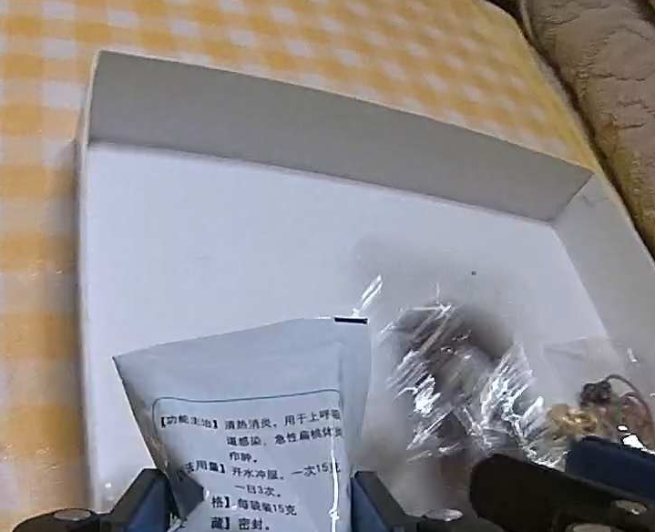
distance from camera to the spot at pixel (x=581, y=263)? Approx. 41.7 centimetres
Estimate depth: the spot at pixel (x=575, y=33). Approx. 60.9 centimetres
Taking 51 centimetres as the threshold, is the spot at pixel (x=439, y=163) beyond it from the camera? No
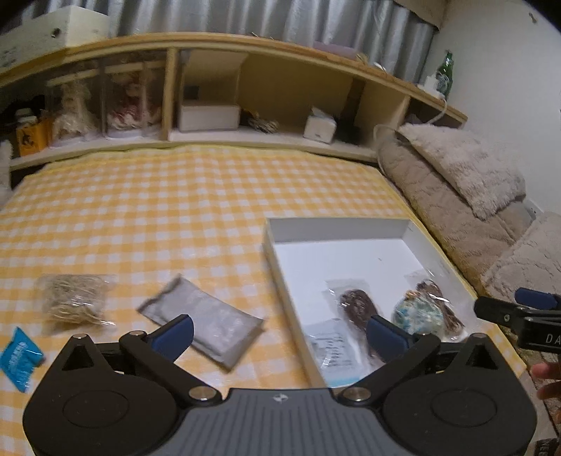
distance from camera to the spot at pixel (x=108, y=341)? Approx. 25.3 centimetres
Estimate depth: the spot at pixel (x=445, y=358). Approx. 7.9 centimetres
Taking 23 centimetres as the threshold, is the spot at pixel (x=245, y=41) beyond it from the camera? Yes
